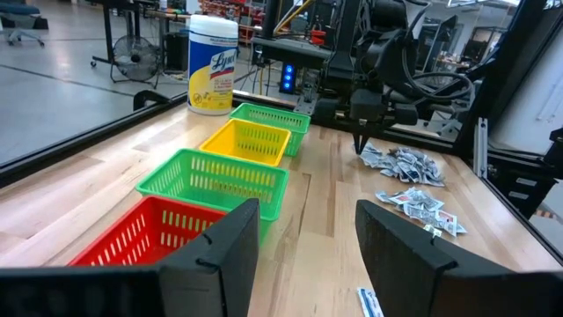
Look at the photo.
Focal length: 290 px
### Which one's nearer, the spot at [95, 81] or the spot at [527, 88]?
spot at [527, 88]

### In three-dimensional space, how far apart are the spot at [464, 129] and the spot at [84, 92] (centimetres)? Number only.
308.9

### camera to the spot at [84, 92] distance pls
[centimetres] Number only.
264.5

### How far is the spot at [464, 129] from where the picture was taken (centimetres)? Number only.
66.6

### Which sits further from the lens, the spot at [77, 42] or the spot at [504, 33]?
spot at [77, 42]

